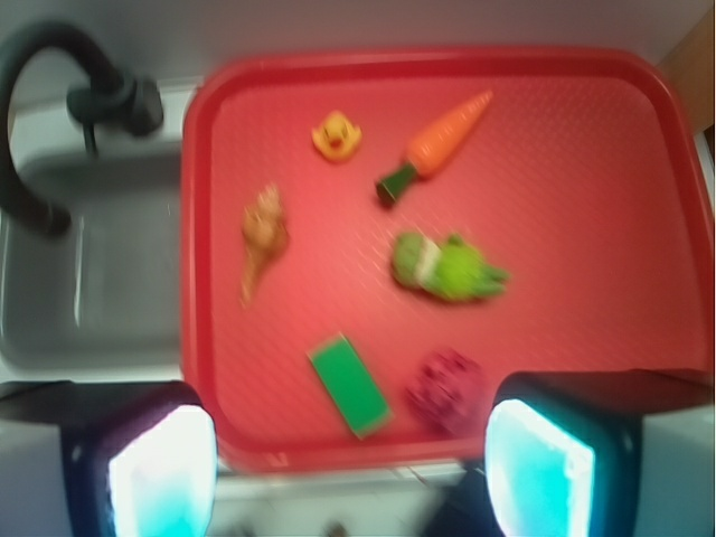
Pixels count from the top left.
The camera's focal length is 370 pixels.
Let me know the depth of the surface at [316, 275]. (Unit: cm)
It's 27.1 cm away.
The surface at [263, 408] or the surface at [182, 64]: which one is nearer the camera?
The closer one is the surface at [263, 408].
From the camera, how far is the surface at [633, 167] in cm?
About 27.8 cm.
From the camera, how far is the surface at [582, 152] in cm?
Estimated at 28.0 cm.
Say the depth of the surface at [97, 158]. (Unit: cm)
Approximately 30.0 cm.
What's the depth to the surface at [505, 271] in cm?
The depth is 26.2 cm.
